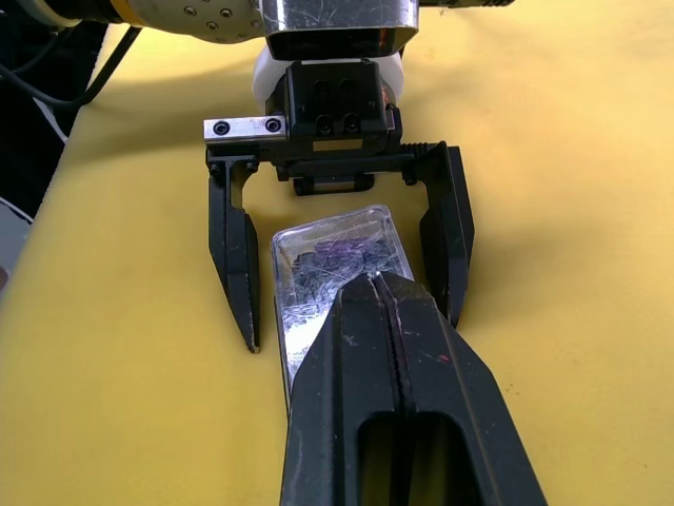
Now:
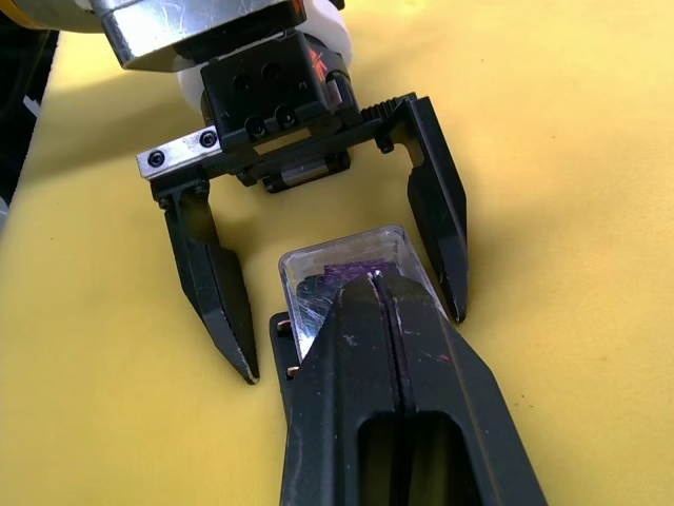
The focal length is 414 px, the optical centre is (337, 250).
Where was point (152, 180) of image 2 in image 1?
[210, 146]
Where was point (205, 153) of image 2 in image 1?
[268, 135]
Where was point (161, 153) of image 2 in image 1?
[227, 125]
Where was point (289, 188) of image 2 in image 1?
[315, 194]
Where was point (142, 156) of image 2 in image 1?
[208, 123]
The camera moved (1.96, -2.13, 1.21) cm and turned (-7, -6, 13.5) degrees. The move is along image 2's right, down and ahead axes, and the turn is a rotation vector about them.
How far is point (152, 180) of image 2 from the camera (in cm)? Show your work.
In image 1: (210, 146)
Lens distortion: small
Without the rotation = (210, 146) rotated by (7, 6, -13.5) degrees = (226, 123)
Disparity in x = 226 − 152 = 74 px
Pixels from centre = 226 − 337 = -111 px
Depth = (focal length × move right − pixels from centre × move ahead) / disparity = (414 × 1.96 − (-111) × 1.21) / 74 = (811.44 − (-134.31)) / 74 = 945.75 / 74 = 12.8 cm
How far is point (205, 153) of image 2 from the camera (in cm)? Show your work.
In image 1: (268, 135)
Lens distortion: small
Without the rotation = (268, 135) rotated by (7, 6, -13.5) degrees = (278, 96)
Disparity in x = 278 − 205 = 73 px
Pixels from centre = 278 − 337 = -59 px
Depth = (focal length × move right − pixels from centre × move ahead) / disparity = (414 × 1.96 − (-59) × 1.21) / 73 = (811.44 − (-71.39)) / 73 = 882.83 / 73 = 12.1 cm
